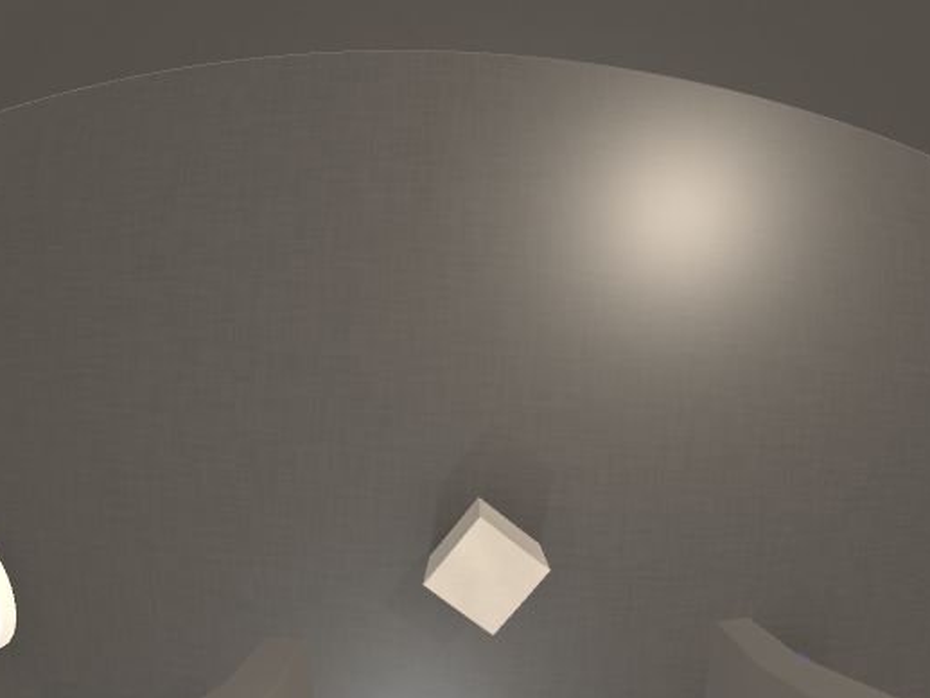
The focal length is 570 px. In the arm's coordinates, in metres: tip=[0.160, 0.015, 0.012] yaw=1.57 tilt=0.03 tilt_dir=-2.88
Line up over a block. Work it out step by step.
Block: at (485, 567)
Spot straight below the gripper: (495, 549)
Error right in the image ~ -0.005 m
Error up in the image ~ -0.008 m
Image right, in the arm's axes = (cos(yaw), sin(yaw)) = (cos(1.57), sin(1.57)) = (0.001, 1.000)
Image up, in the arm's axes = (-sin(yaw), cos(yaw)) = (-1.000, 0.001)
Move = error right * image right + error up * image up = -0.005 * (0.001, 1.000) + (-0.008) * (-1.000, 0.001) = (0.008, -0.005) m
New position = tip + move = (0.160, 0.015) + (0.008, -0.005) = (0.168, 0.010) m
Length of the move = sqrt(0.008**2 + (-0.005)**2) = 0.009 m
Lined up before the move (within 0.02 m)? 0.009 < 0.02, so yes
